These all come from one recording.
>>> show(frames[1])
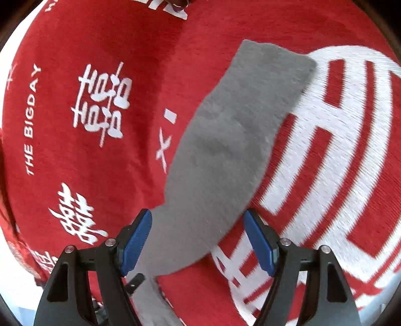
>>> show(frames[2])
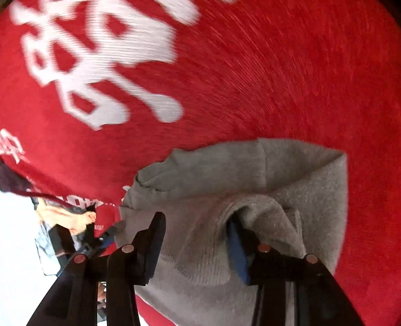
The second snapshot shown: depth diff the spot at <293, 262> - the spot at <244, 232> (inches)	-1
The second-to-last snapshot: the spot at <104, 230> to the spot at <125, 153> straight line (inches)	10
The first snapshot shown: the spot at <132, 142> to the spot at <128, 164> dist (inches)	2
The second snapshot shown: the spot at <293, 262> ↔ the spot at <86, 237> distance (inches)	44
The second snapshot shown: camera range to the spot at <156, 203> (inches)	8
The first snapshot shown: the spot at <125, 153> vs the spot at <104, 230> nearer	spot at <125, 153>
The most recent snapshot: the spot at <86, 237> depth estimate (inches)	31
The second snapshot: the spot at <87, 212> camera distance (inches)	31
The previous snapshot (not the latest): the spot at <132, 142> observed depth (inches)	12
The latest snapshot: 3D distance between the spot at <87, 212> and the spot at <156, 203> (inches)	33
